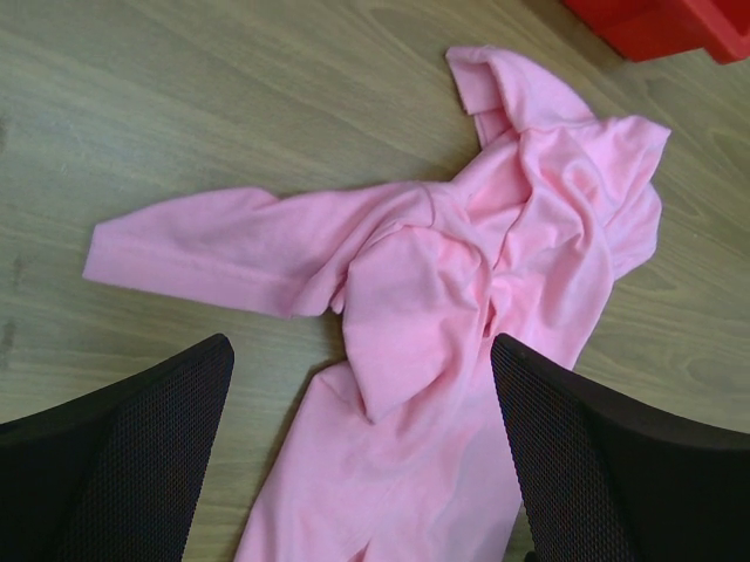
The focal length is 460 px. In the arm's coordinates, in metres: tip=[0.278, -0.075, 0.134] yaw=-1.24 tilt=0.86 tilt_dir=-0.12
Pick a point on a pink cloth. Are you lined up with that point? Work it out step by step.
Pink cloth: at (394, 471)
Going straight down, the gripper lands at: (268, 296)
Offset right in the picture ≈ 0.083 m
Offset up in the picture ≈ -0.126 m
Picture right, in the arm's axes = (cos(yaw), sin(yaw)) = (cos(-1.24), sin(-1.24)) = (0.325, -0.946)
Picture up, in the arm's axes = (-sin(yaw), cos(yaw)) = (0.946, 0.325)
Move = offset right · picture right + offset up · picture up = 0.083 · (0.325, -0.946) + (-0.126) · (0.946, 0.325) = (-0.092, -0.119) m
Target = tip + move = (0.278, -0.075) + (-0.092, -0.119) = (0.186, -0.194) m
Length of the move = √((-0.092)² + (-0.119)²) = 0.150 m
Lined up (within 0.02 m)? 0.150 ≥ 0.02, so no
